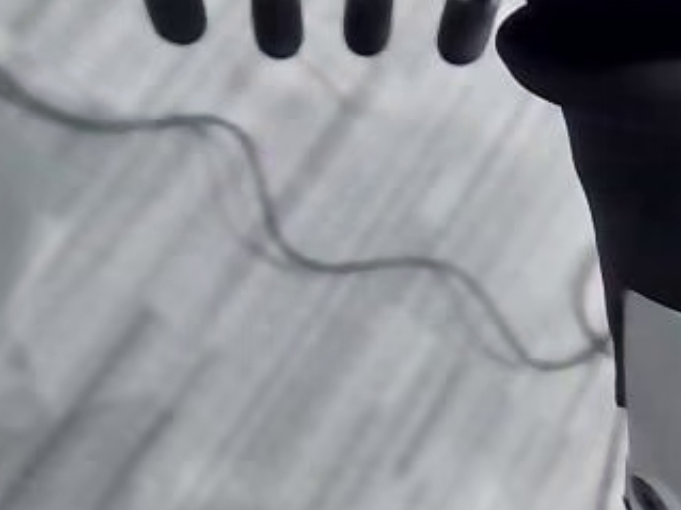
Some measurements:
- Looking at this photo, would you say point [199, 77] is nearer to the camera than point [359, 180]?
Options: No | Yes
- Yes
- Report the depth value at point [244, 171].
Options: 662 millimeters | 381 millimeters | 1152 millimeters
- 662 millimeters
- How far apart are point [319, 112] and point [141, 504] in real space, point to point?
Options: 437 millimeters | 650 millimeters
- 437 millimeters
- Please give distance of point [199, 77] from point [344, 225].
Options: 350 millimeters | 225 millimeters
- 225 millimeters
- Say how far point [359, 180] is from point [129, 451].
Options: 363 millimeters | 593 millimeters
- 363 millimeters
